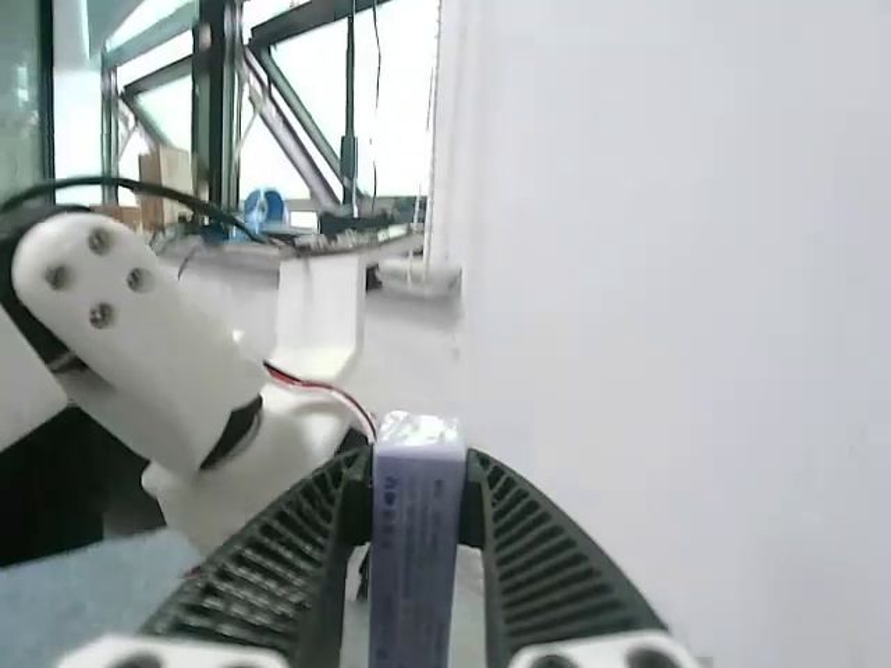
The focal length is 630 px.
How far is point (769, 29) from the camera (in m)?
0.451
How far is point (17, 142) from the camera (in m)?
2.625
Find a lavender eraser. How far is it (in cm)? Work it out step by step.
Location: (415, 558)
Endpoints: (372, 539), (457, 544)
Size in pixels = sqrt((457 - 372)^2 + (544 - 539)^2) = 85 px
Real size: about 1.7 cm
Depth = focal length * real size / size in pixels = 630 * 1.7 / 85 = 12.6 cm
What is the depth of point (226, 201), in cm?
142.2
